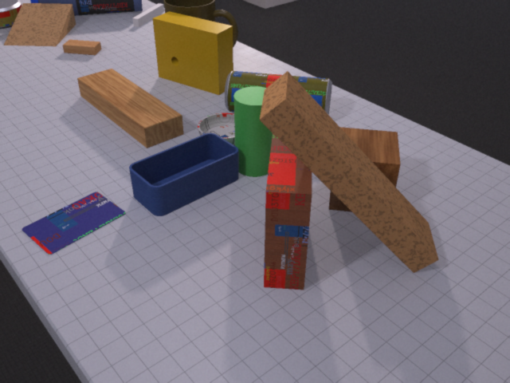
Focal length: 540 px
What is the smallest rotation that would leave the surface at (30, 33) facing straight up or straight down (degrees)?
19
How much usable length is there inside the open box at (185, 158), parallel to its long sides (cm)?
10.5
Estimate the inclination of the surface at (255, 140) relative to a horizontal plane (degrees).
90
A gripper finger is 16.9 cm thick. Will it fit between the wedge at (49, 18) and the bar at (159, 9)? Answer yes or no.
no
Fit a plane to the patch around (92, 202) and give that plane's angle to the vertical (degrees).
90
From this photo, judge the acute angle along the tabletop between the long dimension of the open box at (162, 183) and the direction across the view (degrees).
41
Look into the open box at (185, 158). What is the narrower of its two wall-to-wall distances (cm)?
4.9
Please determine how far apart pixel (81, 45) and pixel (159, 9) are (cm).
22.4
